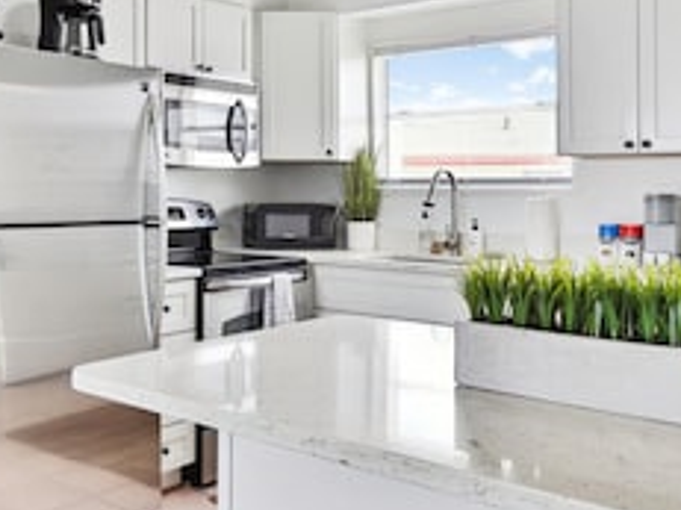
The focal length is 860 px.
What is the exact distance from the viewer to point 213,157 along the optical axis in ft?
13.5

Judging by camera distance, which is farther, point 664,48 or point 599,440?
point 664,48

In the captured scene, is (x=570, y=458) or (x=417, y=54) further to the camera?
(x=417, y=54)

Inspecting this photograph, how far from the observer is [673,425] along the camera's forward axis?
1382 mm

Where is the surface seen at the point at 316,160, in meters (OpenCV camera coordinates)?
(-0.15, -0.51, 4.66)

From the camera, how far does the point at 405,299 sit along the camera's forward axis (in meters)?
4.06

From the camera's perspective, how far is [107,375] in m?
1.46

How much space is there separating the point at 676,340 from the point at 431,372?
400mm

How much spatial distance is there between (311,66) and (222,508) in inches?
129

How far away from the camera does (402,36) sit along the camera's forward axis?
15.8ft

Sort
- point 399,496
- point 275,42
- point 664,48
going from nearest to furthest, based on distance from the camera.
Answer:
point 399,496
point 664,48
point 275,42

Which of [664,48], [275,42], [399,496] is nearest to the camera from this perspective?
[399,496]

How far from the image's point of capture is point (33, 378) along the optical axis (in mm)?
2700

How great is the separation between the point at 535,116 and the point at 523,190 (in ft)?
1.23

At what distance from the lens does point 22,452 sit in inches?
106

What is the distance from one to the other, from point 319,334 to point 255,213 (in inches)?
107

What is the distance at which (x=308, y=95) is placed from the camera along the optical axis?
462 cm

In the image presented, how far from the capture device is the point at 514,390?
4.91 feet

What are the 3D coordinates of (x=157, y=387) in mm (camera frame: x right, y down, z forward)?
(-302, 215, 1398)

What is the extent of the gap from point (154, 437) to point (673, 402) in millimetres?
2229

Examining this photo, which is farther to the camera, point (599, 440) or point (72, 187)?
point (72, 187)

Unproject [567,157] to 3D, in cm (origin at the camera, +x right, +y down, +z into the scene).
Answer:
(99, -46, 423)

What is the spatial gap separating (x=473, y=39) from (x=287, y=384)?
350 cm
